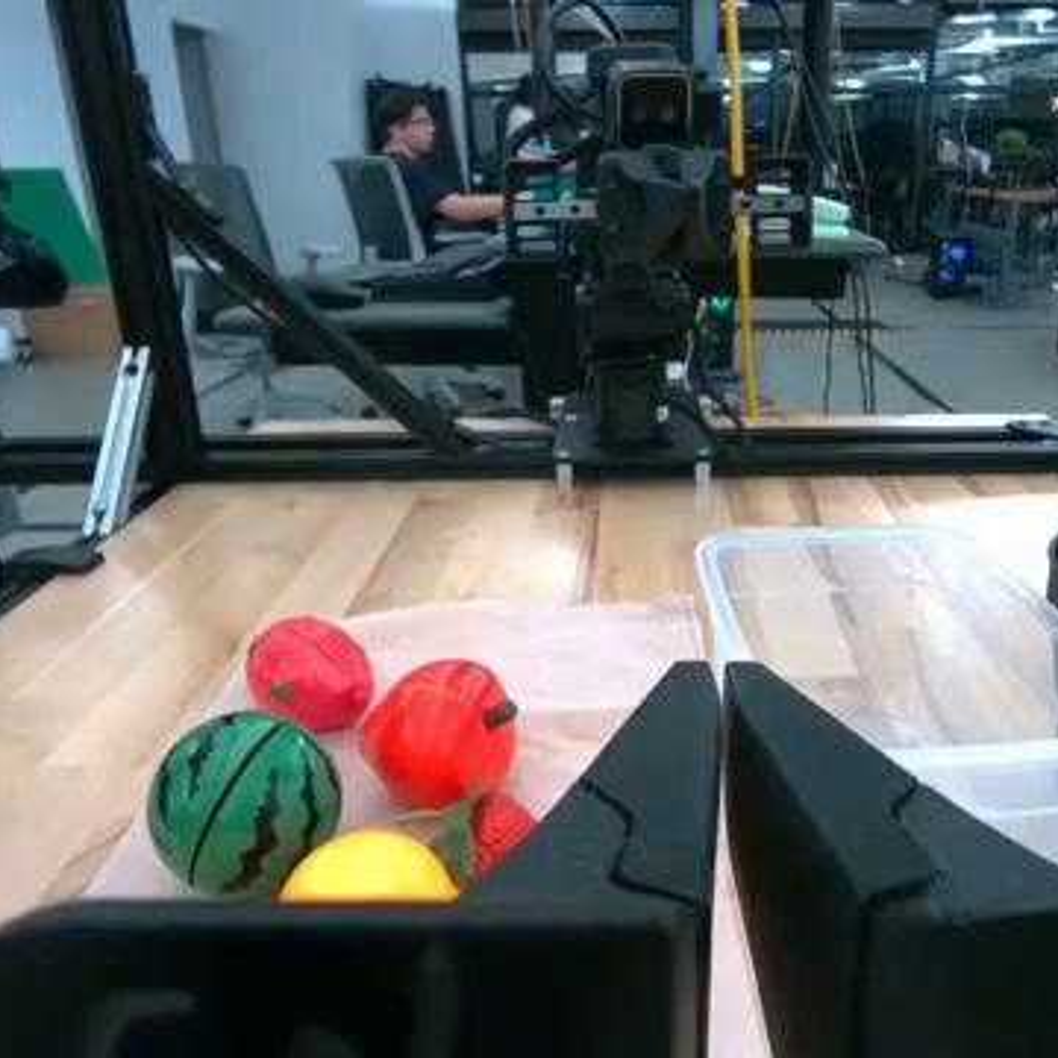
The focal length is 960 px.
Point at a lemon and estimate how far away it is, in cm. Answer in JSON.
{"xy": [374, 865], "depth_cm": 28.5}
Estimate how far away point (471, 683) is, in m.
0.375
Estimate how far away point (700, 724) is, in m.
0.087
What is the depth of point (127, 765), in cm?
40.9
